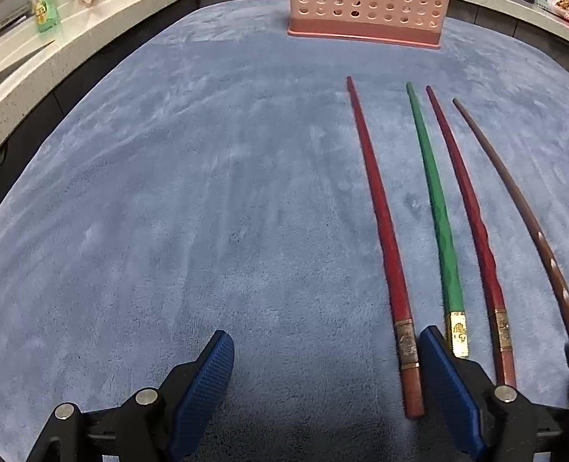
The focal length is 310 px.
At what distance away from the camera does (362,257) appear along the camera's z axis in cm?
13.8

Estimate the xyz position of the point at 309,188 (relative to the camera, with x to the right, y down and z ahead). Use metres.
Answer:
(0.013, -0.023, 0.164)

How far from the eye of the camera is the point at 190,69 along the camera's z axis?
0.885 feet

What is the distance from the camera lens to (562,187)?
16.1 cm

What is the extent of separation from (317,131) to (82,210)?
0.519ft

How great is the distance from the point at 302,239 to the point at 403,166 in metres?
0.079

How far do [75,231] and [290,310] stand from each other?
0.138m

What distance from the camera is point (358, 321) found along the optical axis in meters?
0.121

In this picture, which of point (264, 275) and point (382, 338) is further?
point (264, 275)

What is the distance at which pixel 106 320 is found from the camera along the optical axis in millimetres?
127

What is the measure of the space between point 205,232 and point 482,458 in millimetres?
144

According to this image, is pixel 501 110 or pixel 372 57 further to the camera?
pixel 372 57

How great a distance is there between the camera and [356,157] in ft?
0.582

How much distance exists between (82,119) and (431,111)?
30.8 centimetres

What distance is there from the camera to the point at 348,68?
25.3 cm

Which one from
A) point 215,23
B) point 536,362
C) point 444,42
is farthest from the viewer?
point 215,23

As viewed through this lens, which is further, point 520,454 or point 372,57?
point 372,57

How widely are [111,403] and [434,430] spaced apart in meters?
0.133

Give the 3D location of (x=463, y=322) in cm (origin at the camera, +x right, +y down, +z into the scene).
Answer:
(7.4, 3.8, 11.1)

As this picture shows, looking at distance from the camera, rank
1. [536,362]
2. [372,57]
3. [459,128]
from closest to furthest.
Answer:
[536,362] < [459,128] < [372,57]

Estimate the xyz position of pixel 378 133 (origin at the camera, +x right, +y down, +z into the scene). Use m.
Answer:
(0.060, -0.065, 0.191)

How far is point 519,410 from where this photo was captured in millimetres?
53

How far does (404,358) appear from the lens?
0.354 feet
